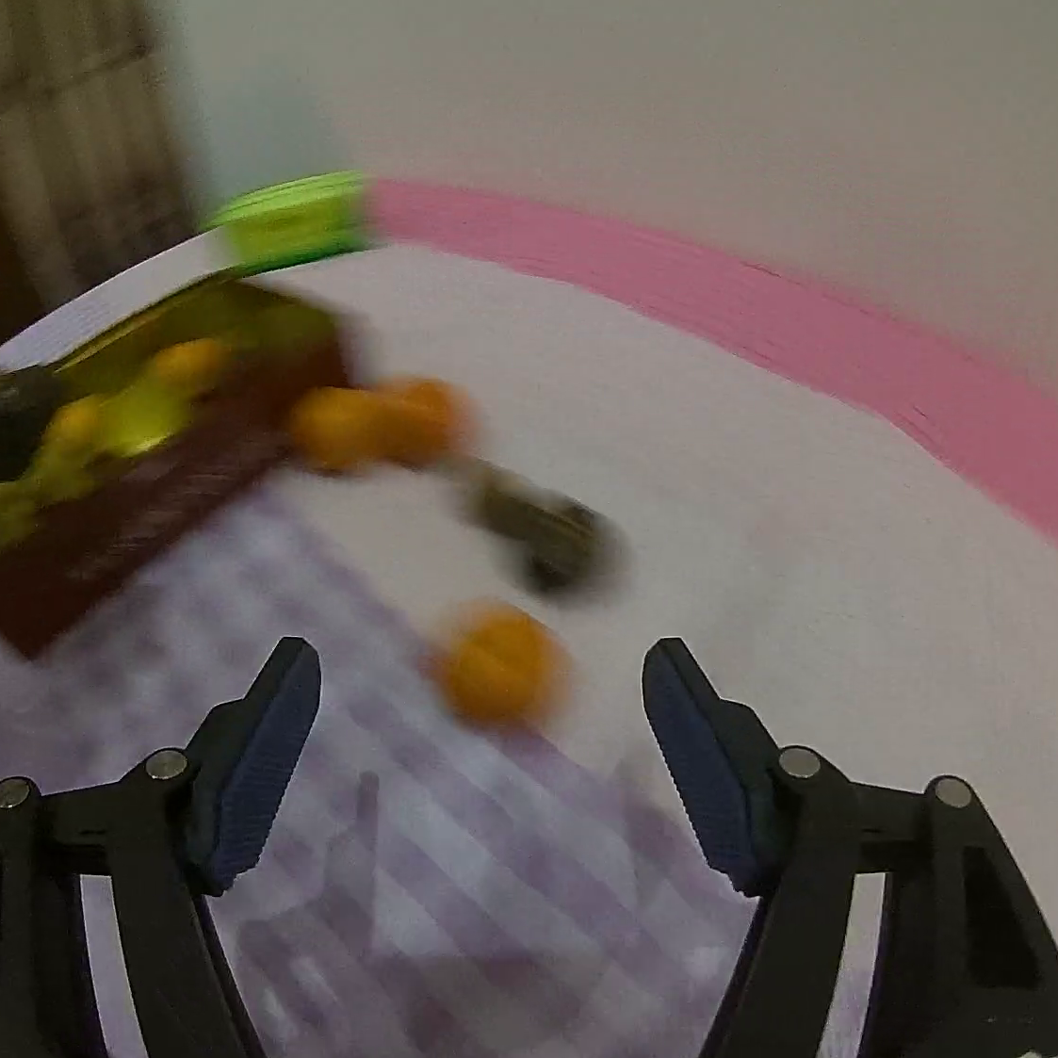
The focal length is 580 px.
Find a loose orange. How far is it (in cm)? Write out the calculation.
Position in the image: (498, 667)
Endpoints: (461, 721), (544, 625)
Size in the image = √((544 - 461)² + (721 - 625)²) = 127 px
Physical size ≈ 3.8 cm
Distance = focal length · physical size / size in the image = 580 · 3.8 / 127 = 17.4 cm
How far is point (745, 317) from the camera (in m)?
0.34
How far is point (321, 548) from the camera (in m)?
0.23
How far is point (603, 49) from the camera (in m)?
0.37
